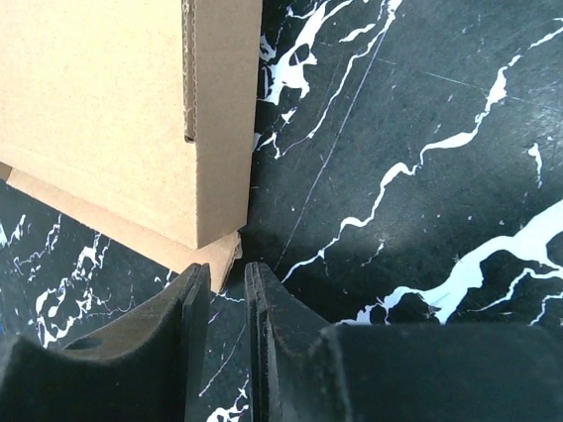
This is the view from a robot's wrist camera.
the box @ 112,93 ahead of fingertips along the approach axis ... 0.052 meters
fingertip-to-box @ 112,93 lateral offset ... left by 0.042 meters
